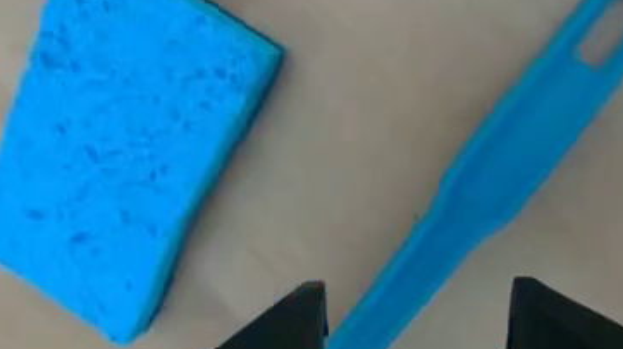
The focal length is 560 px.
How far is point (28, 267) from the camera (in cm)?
17.6
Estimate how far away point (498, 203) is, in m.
0.138
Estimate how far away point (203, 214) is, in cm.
17.7
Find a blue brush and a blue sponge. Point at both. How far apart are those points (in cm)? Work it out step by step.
Blue brush: pixel (546, 110), depth ≈ 13.3 cm
Blue sponge: pixel (152, 73), depth ≈ 15.1 cm
Difference in the image plane ≈ 10.2 cm
Depth difference = 15.1 − 13.3 = 1.8 cm
Straight-line distance = √(difference in the image plane² + depth difference²) = √(10.2² + 1.8²) = 10.4 cm
